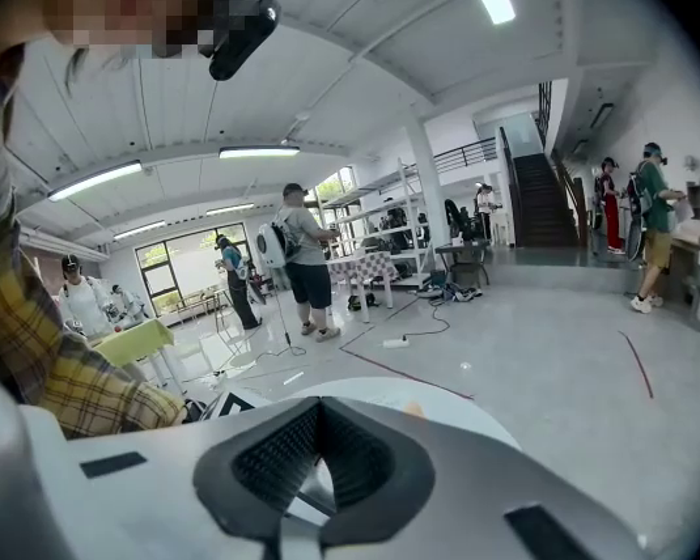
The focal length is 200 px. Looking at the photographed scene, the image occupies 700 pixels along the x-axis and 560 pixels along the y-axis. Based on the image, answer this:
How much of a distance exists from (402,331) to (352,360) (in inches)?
24.39

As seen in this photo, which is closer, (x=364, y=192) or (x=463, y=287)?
(x=463, y=287)

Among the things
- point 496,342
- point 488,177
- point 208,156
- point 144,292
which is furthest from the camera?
point 488,177

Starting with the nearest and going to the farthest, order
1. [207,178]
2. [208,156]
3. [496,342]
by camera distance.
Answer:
[496,342] → [208,156] → [207,178]

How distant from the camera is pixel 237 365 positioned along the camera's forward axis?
5.890 ft

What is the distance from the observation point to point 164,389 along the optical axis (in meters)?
1.36

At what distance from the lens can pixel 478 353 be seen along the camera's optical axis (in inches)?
52.17

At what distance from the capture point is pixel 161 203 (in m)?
2.86

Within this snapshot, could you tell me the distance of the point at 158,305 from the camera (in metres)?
3.86

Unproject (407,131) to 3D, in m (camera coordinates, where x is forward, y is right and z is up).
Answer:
(2.761, 0.948, 2.336)

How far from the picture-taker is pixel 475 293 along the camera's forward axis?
2326 millimetres

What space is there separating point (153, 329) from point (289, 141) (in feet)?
10.72

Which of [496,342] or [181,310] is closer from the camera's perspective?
[496,342]

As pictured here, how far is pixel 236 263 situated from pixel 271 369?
1.78 meters

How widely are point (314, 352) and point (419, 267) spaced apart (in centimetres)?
191.2

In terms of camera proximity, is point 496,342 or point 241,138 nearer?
point 496,342

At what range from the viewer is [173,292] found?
13.513 feet

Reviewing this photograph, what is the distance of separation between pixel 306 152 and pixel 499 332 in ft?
12.20

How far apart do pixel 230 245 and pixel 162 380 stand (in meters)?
2.06

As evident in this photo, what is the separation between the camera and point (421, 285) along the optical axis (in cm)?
285.6

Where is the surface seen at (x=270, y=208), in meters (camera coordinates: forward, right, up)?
(5.410, -2.297, 2.143)

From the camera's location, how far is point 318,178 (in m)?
4.64

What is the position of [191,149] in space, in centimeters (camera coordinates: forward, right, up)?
(189.8, -200.3, 178.9)
